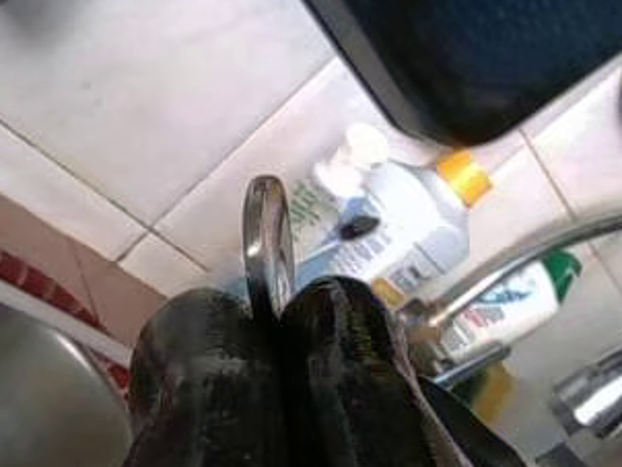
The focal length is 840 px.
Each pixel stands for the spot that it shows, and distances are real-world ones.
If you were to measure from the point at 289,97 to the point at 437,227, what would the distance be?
0.127m

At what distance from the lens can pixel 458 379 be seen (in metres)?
0.672

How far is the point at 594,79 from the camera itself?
64.3 cm

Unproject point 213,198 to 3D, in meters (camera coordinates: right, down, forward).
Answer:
(-0.066, -0.022, 0.549)

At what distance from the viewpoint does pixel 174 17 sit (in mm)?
460

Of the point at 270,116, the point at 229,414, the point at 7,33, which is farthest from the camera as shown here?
the point at 270,116

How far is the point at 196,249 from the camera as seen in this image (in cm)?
56.8

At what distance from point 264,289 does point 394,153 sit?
0.500 m

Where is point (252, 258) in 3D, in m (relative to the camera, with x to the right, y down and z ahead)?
(-0.008, 0.003, 0.106)

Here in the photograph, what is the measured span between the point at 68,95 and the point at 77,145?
0.033 meters

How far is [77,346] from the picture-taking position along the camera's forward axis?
43.2 centimetres

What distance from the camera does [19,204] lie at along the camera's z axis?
18.87 inches

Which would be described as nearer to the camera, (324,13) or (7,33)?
(7,33)

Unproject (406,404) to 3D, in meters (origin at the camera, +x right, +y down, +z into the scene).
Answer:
(0.008, 0.015, 0.074)

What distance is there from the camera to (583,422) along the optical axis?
55.7 cm

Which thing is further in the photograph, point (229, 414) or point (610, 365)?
point (610, 365)

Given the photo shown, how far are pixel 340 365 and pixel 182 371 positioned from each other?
16 mm

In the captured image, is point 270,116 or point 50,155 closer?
point 50,155

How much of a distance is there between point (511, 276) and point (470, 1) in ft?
0.915

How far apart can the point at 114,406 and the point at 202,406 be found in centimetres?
37.9

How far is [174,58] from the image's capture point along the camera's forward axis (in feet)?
1.557

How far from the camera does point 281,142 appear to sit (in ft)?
1.801

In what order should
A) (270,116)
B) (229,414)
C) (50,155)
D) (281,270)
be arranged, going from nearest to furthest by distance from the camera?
1. (229,414)
2. (281,270)
3. (50,155)
4. (270,116)
